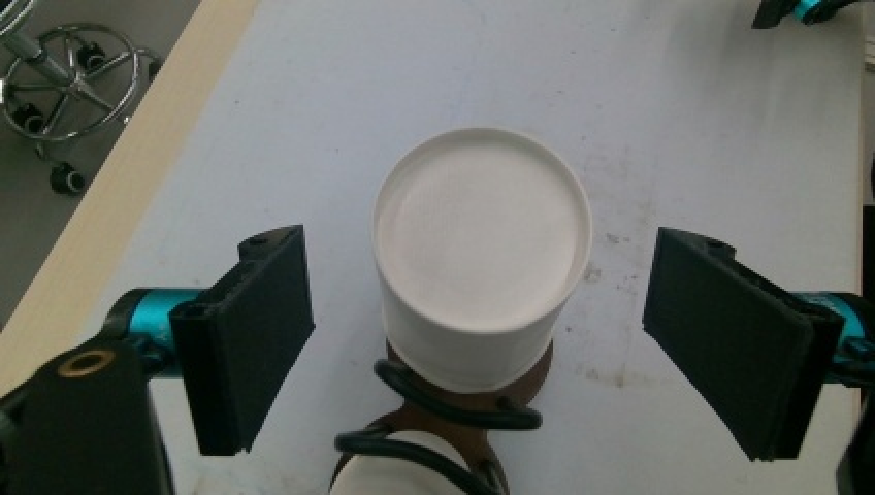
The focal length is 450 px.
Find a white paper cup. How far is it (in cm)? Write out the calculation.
Position in the image: (483, 223)
Endpoints: (373, 210), (564, 300)
Apparent size = √((564 − 373)² + (300 − 210)²) = 211 px
Actual size ≈ 5.3 cm
Depth = focal length × actual size / apparent size = 450 × 5.3 / 211 = 11.3 cm
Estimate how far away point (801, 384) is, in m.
0.067
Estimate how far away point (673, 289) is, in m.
0.097
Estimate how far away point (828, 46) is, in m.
0.362
